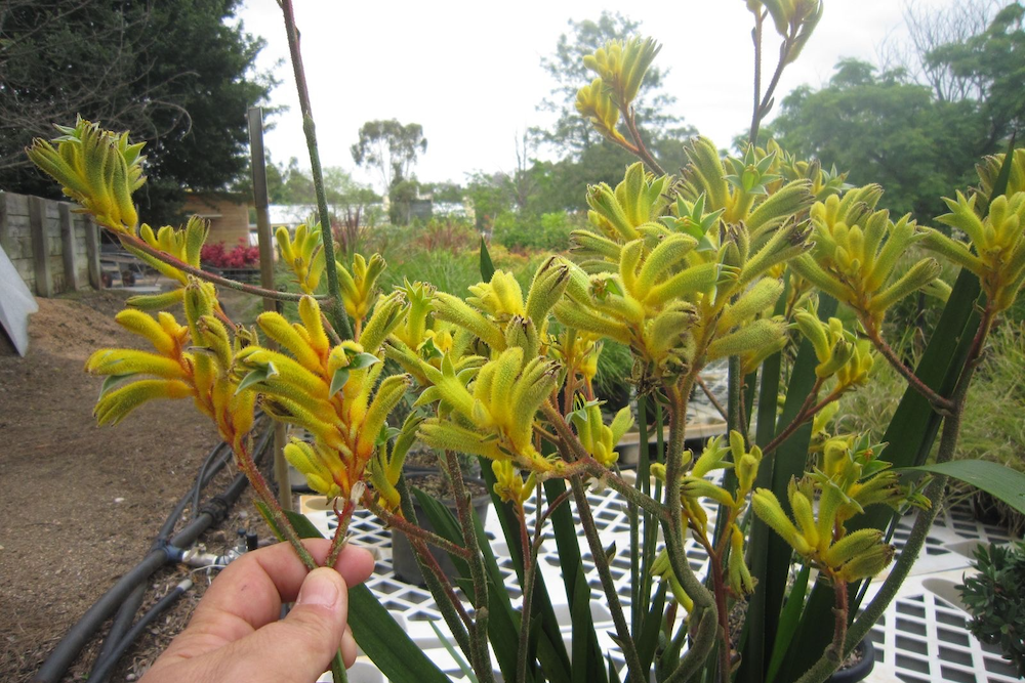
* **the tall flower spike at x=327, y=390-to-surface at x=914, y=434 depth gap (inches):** 3.3
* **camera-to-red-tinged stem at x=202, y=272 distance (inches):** 14.8
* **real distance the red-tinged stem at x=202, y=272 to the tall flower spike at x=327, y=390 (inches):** 4.3
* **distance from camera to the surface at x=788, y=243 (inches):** 12.6
